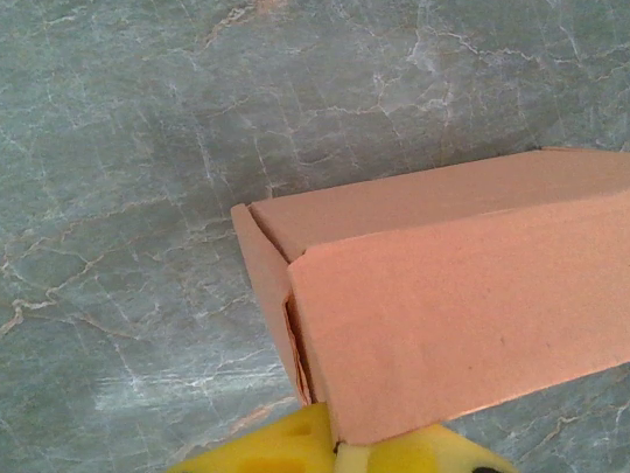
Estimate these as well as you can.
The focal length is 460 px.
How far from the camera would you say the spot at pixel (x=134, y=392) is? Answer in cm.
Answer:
19.6 cm
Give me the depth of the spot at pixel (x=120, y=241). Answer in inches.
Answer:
7.1 in
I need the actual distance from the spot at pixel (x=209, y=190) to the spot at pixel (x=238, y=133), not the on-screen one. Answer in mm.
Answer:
25 mm
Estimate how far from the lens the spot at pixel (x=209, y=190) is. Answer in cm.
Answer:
18.5 cm
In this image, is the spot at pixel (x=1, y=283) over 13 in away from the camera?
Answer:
No
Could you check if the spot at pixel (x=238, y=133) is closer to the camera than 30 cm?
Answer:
Yes
